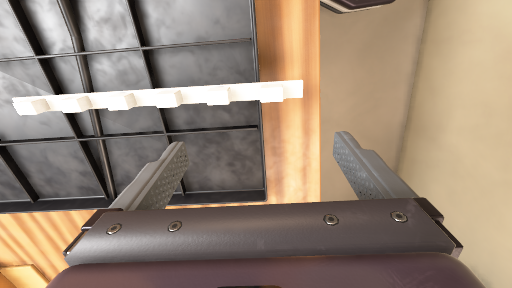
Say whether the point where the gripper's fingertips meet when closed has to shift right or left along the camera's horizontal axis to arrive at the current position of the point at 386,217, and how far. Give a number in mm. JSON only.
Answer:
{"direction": "right", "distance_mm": 38}

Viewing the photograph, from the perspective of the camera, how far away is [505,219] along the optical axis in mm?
728

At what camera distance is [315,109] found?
0.414m

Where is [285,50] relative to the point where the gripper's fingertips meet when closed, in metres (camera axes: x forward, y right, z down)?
(0.204, 0.048, -0.163)

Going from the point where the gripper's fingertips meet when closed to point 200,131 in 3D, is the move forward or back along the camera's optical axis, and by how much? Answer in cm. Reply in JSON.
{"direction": "forward", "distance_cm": 25.0}

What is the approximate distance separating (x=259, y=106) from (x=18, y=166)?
1.826ft

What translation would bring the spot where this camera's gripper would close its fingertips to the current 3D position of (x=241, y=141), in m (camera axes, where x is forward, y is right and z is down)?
(0.278, -0.032, -0.008)

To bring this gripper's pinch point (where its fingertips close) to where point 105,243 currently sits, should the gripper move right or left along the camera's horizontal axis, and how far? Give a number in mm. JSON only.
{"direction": "left", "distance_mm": 49}

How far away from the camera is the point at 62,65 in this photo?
1.247 ft

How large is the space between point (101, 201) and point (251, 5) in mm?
521

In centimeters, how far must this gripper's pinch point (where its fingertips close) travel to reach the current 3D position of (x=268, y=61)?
26.0

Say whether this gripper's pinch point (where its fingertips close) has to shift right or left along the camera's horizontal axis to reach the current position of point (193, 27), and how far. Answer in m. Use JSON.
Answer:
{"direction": "left", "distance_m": 0.104}

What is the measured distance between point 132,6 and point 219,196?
0.379m

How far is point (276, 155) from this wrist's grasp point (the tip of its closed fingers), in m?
0.302

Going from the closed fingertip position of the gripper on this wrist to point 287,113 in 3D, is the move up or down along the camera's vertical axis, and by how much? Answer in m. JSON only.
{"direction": "up", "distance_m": 0.063}

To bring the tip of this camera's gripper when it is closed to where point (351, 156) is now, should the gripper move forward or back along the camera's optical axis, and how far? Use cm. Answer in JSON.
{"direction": "back", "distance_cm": 3.7}

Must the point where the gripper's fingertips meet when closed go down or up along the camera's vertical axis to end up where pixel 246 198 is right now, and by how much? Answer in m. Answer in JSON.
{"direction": "down", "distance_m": 0.116}

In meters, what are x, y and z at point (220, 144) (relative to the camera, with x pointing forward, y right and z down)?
(0.445, -0.074, 0.001)

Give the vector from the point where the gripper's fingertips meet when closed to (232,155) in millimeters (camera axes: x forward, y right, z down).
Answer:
(293, -52, 21)

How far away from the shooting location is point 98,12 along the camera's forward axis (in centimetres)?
34.3
